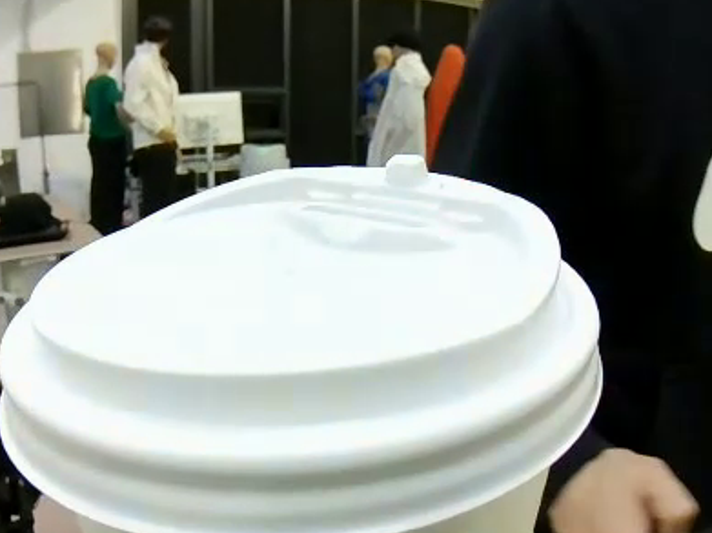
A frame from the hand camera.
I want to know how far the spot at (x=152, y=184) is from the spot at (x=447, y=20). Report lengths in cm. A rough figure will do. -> ~426cm
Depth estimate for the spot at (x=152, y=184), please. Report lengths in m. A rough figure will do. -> ~4.25m
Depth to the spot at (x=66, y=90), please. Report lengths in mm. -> ~5801mm
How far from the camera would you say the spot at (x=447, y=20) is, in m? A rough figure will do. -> ~7.04m
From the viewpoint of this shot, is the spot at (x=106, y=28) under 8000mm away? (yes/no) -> yes
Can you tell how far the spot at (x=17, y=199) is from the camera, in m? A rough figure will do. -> ~1.96m
